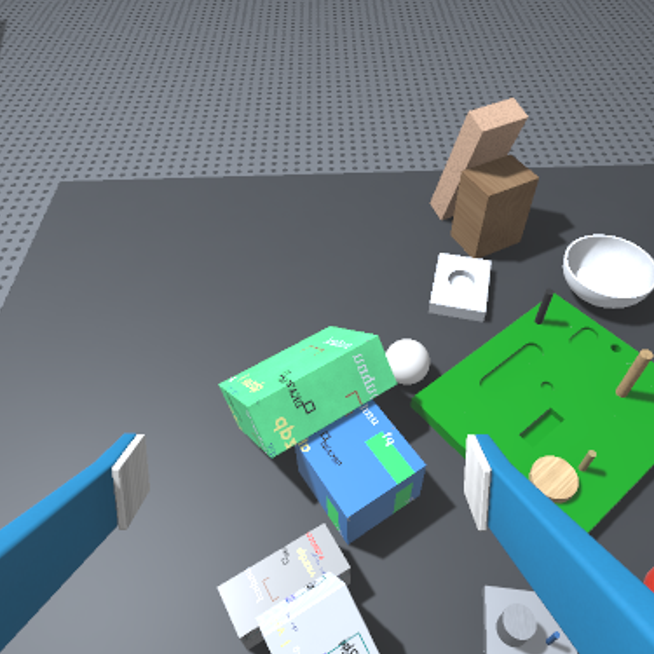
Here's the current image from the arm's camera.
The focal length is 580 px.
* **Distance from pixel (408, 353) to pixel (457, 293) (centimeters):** 12
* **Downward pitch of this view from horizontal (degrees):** 51
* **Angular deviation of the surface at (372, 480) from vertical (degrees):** 90
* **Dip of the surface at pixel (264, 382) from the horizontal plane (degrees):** 41
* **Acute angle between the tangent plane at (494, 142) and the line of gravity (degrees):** 16
